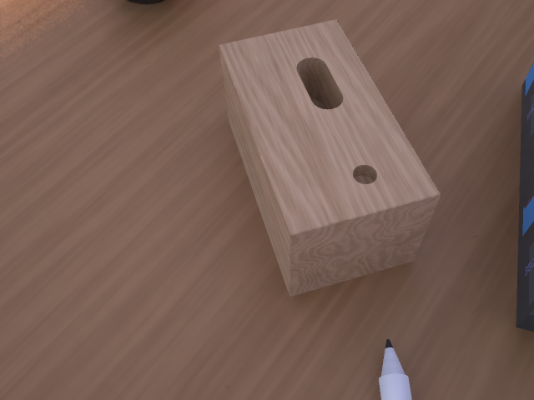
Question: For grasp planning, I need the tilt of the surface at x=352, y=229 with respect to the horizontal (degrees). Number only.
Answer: 90

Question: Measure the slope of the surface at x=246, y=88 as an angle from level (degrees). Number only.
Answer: 0

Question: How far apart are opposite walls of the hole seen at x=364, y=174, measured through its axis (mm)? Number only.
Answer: 12

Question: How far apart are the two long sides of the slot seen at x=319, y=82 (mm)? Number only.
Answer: 17

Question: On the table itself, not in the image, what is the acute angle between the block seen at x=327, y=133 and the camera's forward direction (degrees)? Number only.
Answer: 14

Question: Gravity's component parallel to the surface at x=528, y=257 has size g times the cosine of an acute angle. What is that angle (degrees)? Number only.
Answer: 0

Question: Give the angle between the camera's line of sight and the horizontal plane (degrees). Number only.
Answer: 55

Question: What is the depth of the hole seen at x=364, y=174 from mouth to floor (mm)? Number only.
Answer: 9

